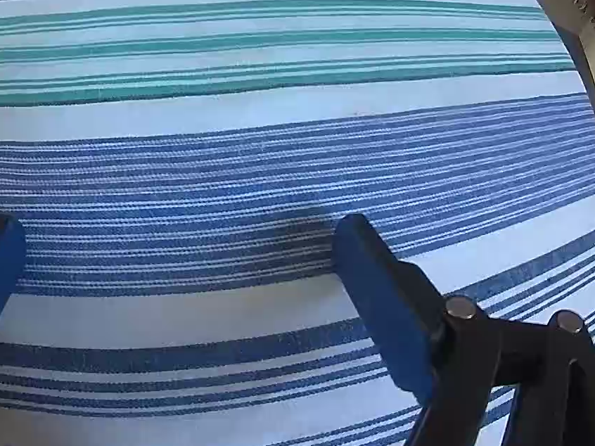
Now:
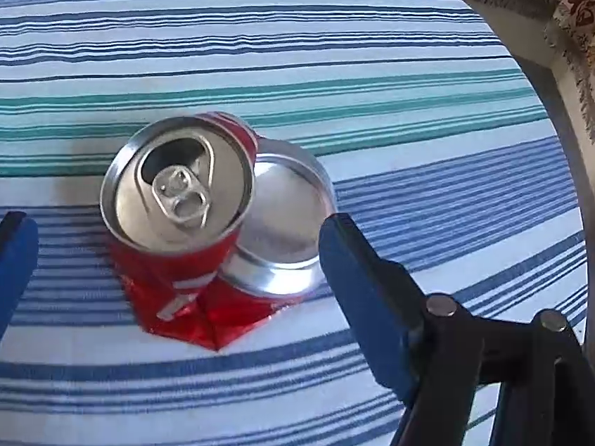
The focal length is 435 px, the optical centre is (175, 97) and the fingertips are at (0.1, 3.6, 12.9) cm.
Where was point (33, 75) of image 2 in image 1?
out of view
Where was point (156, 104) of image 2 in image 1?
[55, 26]
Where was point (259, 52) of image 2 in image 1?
out of view
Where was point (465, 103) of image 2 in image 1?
[468, 39]
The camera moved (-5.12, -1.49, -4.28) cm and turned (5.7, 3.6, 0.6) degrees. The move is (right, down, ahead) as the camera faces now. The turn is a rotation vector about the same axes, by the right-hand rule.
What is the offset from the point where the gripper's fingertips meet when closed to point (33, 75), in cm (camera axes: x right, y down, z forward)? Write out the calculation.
Same point in image 1: out of view, so can't triangulate
Depth ≈ 22.1 cm
Right of the camera ≈ -7.5 cm
Down from the camera ≈ -1.2 cm
Offset = (right, down, depth) - fingertips = (-7.5, -1.2, 22.1) - (0.1, 3.6, 12.9) = (-7.6, -4.8, 9.2) cm
Would closing now pinch that exact spot? no
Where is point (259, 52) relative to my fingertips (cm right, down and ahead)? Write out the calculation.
Same point in image 1: out of view, so can't triangulate
Depth ≈ 24.1 cm
Right of the camera = (x - centre x) · depth / focal length = (259 - 175) · 24.1 / 435 = 4.7 cm
Down from the camera = (y - centre y) · depth / focal length = (52 - 97) · 24.1 / 435 = -2.5 cm
Offset = (right, down, depth) - fingertips = (4.7, -2.5, 24.1) - (0.1, 3.6, 12.9) = (4.6, -6.1, 11.2) cm
Would closing now pinch that exact spot? no
